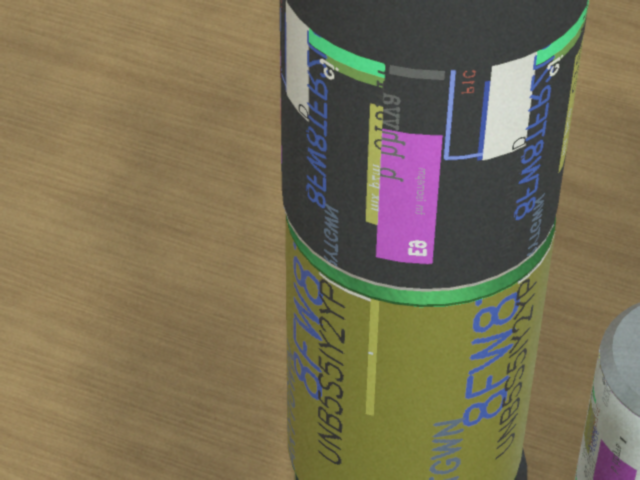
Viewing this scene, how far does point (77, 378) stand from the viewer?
2.424ft

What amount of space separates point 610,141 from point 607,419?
291mm

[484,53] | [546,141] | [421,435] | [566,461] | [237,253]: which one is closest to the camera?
[484,53]

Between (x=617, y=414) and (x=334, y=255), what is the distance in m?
0.199

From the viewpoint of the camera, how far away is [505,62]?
0.372 m

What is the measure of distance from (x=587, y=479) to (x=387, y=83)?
292 millimetres

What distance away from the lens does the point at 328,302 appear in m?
0.442

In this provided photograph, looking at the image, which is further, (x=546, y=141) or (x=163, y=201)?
(x=163, y=201)

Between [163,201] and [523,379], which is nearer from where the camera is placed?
[523,379]

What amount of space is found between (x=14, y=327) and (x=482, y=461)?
1.096 feet

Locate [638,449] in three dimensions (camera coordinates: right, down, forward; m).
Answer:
(0.112, 0.074, 0.585)

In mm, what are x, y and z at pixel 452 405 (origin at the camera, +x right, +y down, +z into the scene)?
(37, 46, 459)

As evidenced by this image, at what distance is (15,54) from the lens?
0.902 m

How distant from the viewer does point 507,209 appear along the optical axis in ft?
1.338

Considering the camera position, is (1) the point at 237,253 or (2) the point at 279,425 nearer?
(2) the point at 279,425

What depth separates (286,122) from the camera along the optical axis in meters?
0.416

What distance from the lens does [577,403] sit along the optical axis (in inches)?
28.78

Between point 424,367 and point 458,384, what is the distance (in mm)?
13

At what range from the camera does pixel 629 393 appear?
1.896 ft

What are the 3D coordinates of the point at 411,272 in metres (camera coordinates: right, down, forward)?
(0.023, 0.008, 0.416)

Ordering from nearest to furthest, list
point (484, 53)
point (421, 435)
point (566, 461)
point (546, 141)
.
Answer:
point (484, 53)
point (546, 141)
point (421, 435)
point (566, 461)

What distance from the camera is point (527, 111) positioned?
1.272 feet

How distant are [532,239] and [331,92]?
0.073 meters
